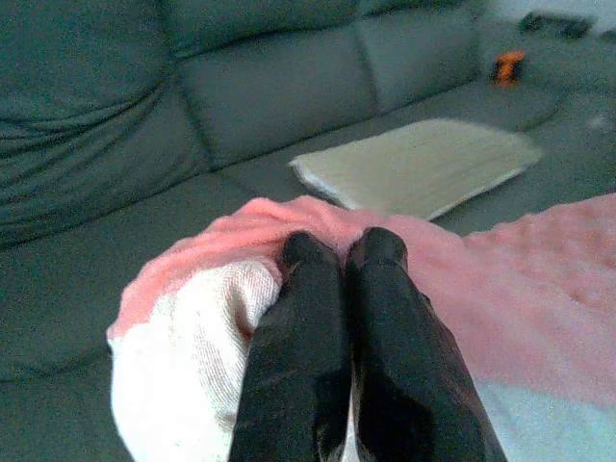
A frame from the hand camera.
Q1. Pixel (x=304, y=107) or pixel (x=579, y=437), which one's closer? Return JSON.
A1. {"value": "pixel (x=579, y=437)"}

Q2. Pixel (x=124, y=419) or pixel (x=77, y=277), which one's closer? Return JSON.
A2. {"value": "pixel (x=124, y=419)"}

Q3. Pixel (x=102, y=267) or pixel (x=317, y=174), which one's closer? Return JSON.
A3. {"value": "pixel (x=102, y=267)"}

